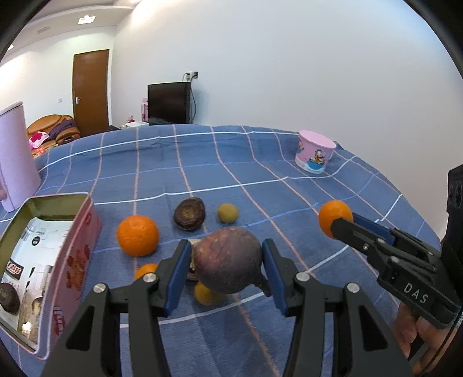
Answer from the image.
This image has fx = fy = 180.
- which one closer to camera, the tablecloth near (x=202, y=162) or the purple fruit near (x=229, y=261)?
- The purple fruit.
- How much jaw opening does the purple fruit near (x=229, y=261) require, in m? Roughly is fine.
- About 0.04m.
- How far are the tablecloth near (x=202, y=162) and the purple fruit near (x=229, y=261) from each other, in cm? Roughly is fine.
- About 30cm.
